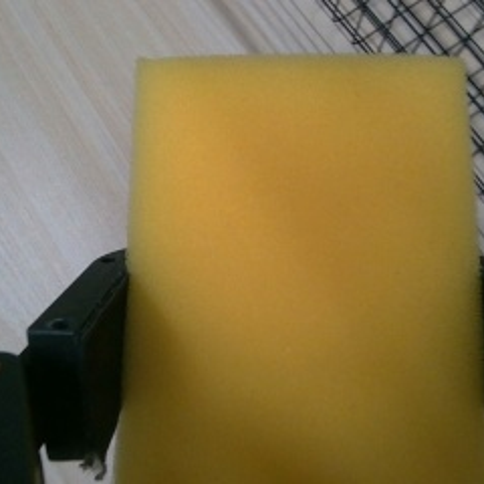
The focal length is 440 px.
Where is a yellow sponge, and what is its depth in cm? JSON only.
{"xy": [299, 263], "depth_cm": 7.9}
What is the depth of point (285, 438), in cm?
7.6
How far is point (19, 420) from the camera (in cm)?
5.4
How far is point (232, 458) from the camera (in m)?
0.076
